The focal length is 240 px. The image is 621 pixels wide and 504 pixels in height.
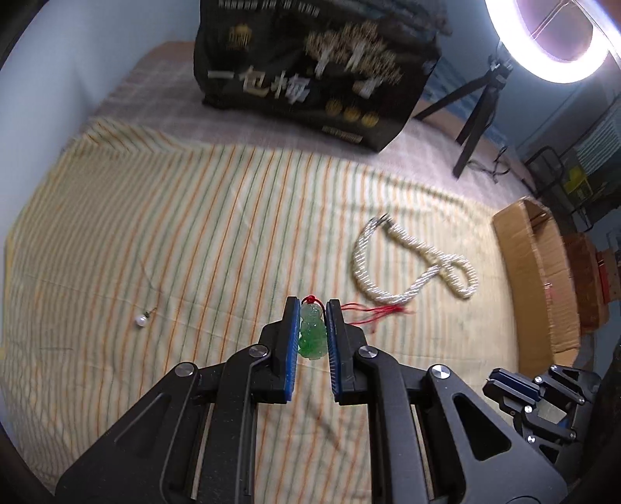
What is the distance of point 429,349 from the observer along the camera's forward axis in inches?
7.07

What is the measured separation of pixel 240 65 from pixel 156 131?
11.0 cm

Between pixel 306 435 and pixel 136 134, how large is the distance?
31.2 centimetres

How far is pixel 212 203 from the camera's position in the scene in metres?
0.18

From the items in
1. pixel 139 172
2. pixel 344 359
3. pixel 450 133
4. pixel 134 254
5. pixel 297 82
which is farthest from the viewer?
pixel 450 133

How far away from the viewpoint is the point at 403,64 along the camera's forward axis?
0.543 ft

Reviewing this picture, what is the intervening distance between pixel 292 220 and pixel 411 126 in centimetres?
27.1

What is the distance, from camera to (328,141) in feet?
0.82

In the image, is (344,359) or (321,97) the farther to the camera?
(321,97)

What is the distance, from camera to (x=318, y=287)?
179mm

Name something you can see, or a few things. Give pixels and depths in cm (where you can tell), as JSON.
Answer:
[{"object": "twisted white multi-strand pearl necklace", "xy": [411, 267]}, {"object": "lit ring light", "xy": [550, 42]}, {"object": "thin red cord", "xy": [389, 309]}, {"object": "thin hook", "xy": [141, 320], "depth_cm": 13.0}, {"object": "small carved green jade-like pendant", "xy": [311, 332], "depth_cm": 12.0}]

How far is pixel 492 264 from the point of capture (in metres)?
0.24

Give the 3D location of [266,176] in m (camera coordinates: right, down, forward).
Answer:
(-0.040, -0.061, 0.204)

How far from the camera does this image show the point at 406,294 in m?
0.19

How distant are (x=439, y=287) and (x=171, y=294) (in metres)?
0.23

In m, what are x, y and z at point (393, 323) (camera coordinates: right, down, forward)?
(0.068, 0.065, 0.182)

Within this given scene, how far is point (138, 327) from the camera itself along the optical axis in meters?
0.13
